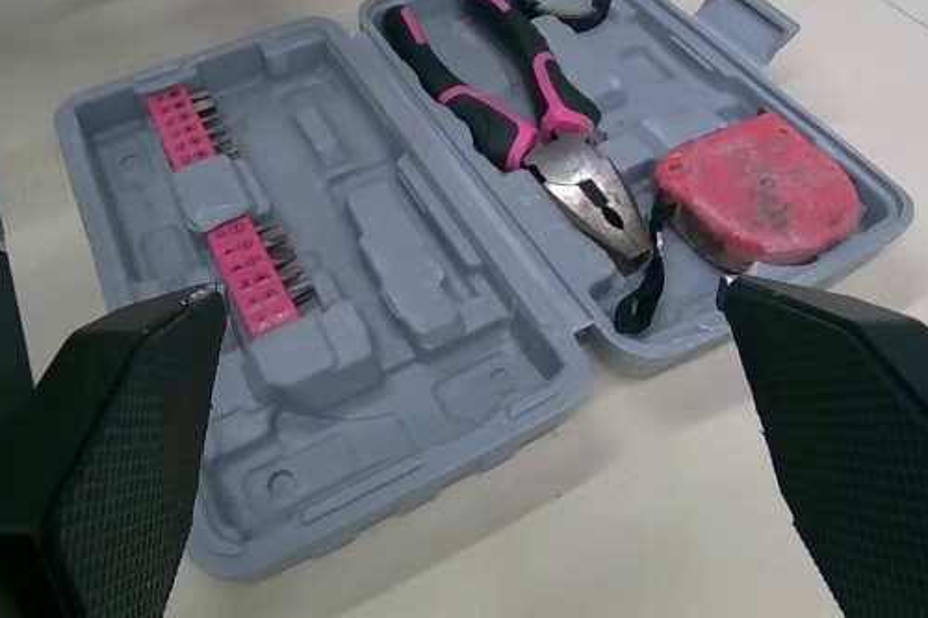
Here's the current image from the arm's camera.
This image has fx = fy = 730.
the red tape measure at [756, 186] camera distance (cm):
24
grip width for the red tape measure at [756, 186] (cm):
6
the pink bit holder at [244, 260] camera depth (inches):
10
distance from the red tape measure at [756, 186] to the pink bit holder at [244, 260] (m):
0.17
